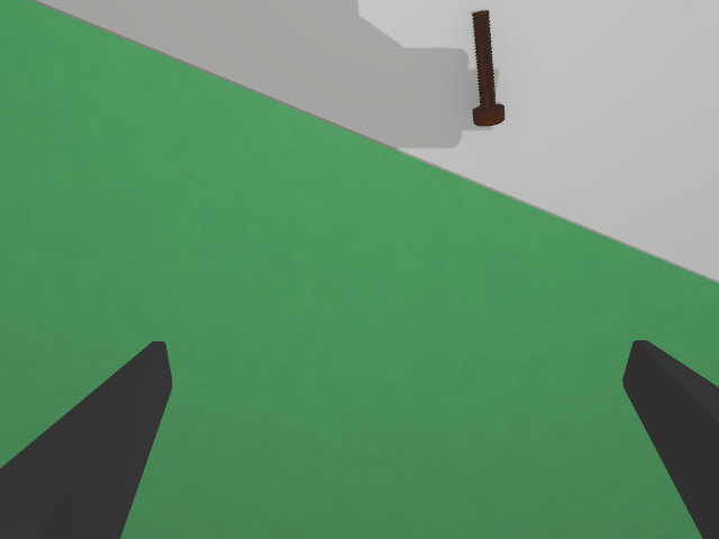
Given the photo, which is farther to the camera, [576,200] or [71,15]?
[576,200]

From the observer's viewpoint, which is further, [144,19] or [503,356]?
[503,356]

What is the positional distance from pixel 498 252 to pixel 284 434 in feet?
2.357

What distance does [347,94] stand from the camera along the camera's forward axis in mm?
349

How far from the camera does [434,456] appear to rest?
59.62 inches

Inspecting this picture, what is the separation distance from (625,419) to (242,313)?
0.993m

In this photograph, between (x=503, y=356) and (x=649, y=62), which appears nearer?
(x=649, y=62)

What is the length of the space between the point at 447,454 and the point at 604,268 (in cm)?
63.5

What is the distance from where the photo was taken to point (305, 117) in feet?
3.518

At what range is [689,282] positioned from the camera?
4.110ft

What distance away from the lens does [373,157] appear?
1.111 meters

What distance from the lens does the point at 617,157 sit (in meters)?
0.370

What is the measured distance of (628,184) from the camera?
0.379 metres

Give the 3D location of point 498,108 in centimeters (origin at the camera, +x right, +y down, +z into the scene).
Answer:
(8.3, -9.6, 34.1)

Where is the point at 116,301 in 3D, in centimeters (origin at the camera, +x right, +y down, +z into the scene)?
(-54.1, 7.1, 127.2)

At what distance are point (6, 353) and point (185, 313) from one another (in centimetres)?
45.1

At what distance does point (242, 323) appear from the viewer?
130.3 cm

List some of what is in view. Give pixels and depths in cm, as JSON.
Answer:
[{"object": "bolt", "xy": [485, 74], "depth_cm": 33.1}]
